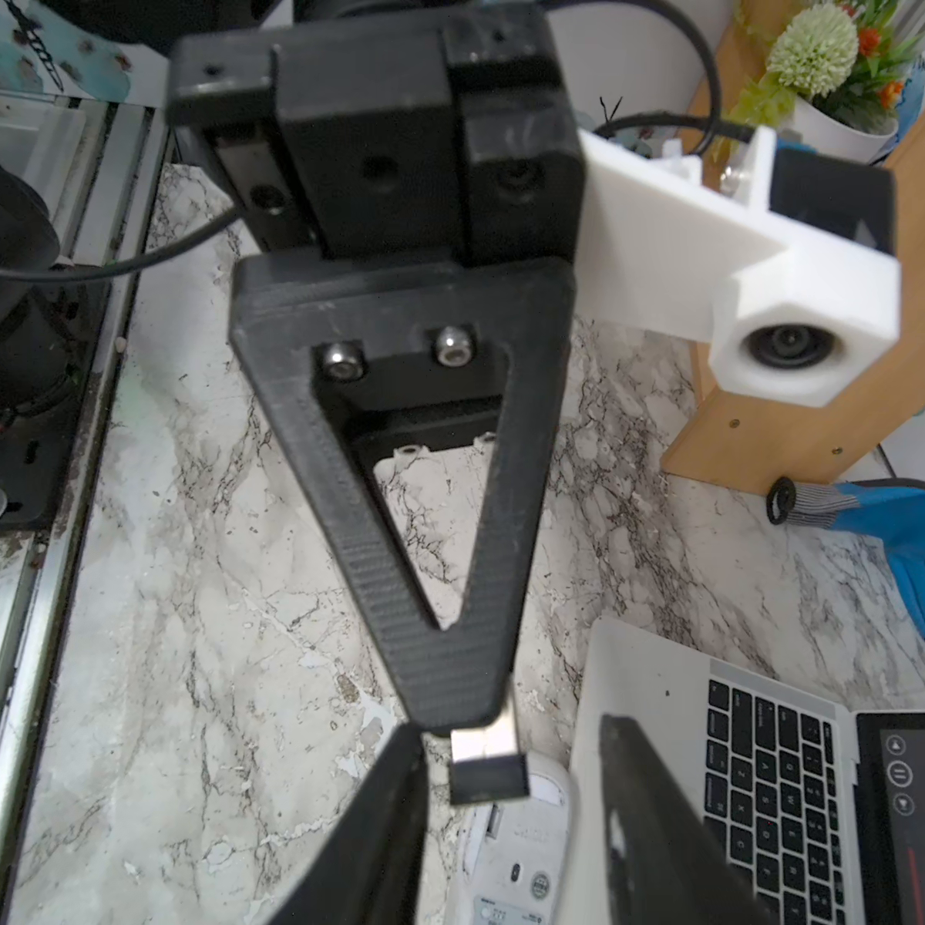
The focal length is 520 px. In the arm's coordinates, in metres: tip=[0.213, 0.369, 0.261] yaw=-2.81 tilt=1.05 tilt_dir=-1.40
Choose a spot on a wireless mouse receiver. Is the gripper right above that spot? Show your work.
Wireless mouse receiver: pixel (484, 765)
Where the gripper would land: (505, 754)
Offset right in the picture ≈ -0.006 m
Offset up in the picture ≈ -0.002 m
Picture right, in the arm's axes = (cos(yaw), sin(yaw)) = (cos(-2.81), sin(-2.81)) = (-0.946, -0.326)
Picture up, in the arm's axes = (-sin(yaw), cos(yaw)) = (0.326, -0.946)
Move = offset right × picture right + offset up × picture up = -0.006 × (-0.946, -0.326) + (-0.002) × (0.326, -0.946) = (0.005, 0.004) m
New position = tip + move = (0.213, 0.369) + (0.005, 0.004) = (0.218, 0.373) m
Distance to move = √(0.005² + 0.004²) = 0.006 m
Lined up (within 0.02 m)? 0.006 < 0.02, so yes
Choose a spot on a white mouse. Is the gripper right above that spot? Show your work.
White mouse: pixel (519, 866)
Where the gripper would land: (505, 754)
Offset right in the picture ≈ 0.073 m
Offset up in the picture ≈ -0.031 m
Picture right, in the arm's axes = (cos(yaw), sin(yaw)) = (cos(-2.81), sin(-2.81)) = (-0.946, -0.326)
Picture up, in the arm's axes = (-sin(yaw), cos(yaw)) = (0.326, -0.946)
Move = offset right × picture right + offset up × picture up = 0.073 × (-0.946, -0.326) + (-0.031) × (0.326, -0.946) = (-0.079, 0.006) m
New position = tip + move = (0.213, 0.369) + (-0.079, 0.006) = (0.134, 0.375) m
Distance to move = √((-0.079)² + 0.006²) = 0.079 m
Lined up (within 0.02 m)? 0.079 ≥ 0.02, so no
